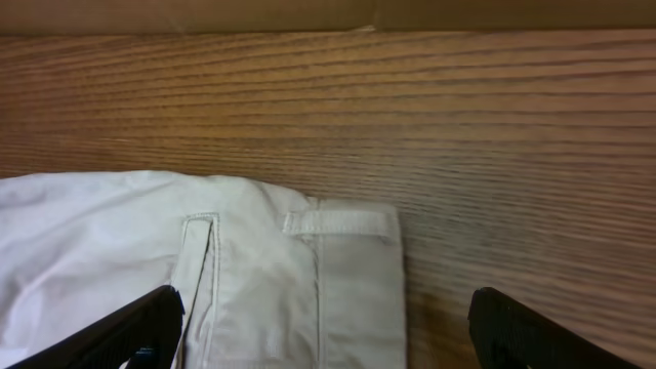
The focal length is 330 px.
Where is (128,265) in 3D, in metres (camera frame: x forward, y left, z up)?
(0.178, 0.106, -0.045)

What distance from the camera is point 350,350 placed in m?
0.149

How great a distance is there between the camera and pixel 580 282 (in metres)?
0.150

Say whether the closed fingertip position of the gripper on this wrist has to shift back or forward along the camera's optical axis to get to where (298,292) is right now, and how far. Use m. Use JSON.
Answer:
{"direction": "forward", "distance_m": 0.063}

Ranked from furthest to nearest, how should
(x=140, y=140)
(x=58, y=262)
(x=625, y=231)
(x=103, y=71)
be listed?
(x=103, y=71) → (x=140, y=140) → (x=58, y=262) → (x=625, y=231)

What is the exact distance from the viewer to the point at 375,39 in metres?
0.205

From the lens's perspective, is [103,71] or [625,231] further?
[103,71]

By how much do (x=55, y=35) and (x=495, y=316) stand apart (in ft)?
1.144

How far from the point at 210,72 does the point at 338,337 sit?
0.182 meters

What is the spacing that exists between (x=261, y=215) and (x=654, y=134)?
19.7cm

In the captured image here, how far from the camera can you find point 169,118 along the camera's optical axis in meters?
0.219

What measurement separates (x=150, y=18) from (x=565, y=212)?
283mm

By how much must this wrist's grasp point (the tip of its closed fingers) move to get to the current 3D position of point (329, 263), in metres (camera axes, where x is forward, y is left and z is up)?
(0.065, -0.002, -0.004)

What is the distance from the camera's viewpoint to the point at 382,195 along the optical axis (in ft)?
0.586

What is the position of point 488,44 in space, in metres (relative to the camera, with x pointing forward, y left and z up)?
(0.189, -0.094, 0.080)

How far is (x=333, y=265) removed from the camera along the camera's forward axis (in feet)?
0.521

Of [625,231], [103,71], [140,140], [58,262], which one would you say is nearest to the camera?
[625,231]

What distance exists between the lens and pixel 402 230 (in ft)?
0.563

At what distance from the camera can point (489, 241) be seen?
162mm

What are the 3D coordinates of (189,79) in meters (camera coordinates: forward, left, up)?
(0.225, 0.092, 0.070)

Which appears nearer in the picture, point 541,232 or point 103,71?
point 541,232

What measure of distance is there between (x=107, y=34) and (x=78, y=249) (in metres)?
0.168

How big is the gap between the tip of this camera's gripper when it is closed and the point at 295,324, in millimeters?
67

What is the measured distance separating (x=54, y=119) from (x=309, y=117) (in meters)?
0.192

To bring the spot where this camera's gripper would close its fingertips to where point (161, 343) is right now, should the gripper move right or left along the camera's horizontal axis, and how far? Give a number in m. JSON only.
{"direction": "left", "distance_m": 0.042}

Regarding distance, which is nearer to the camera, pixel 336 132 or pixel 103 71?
pixel 336 132

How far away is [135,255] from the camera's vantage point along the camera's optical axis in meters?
0.179
